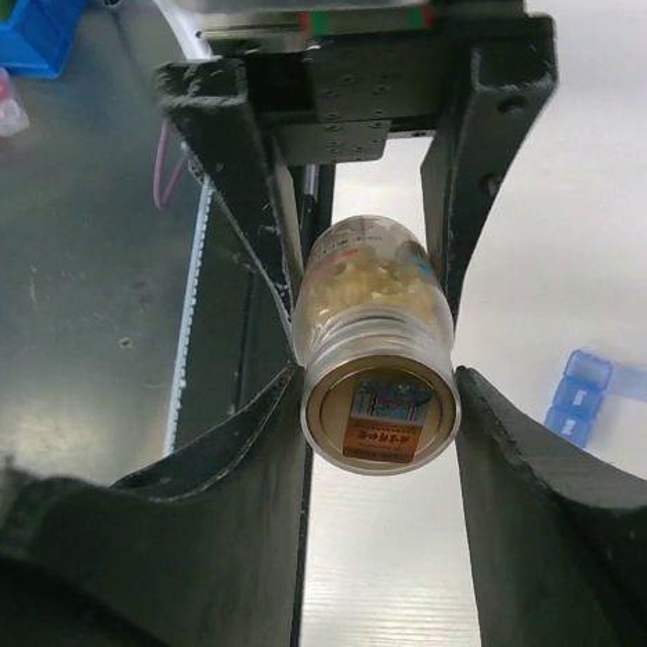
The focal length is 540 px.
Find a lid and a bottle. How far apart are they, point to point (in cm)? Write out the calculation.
Lid: pixel (379, 415), depth ≈ 13.4 cm
Bottle: pixel (373, 335), depth ≈ 13.3 cm
Gap in the image plane ≈ 2.0 cm
Depth gap = 13.4 - 13.3 = 0.1 cm
Distance = √(gap in the image plane² + depth gap²) = √(2.0² + 0.1²) = 2.0 cm
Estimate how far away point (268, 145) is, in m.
0.17
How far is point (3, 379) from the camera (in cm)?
57.5
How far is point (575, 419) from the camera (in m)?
0.48
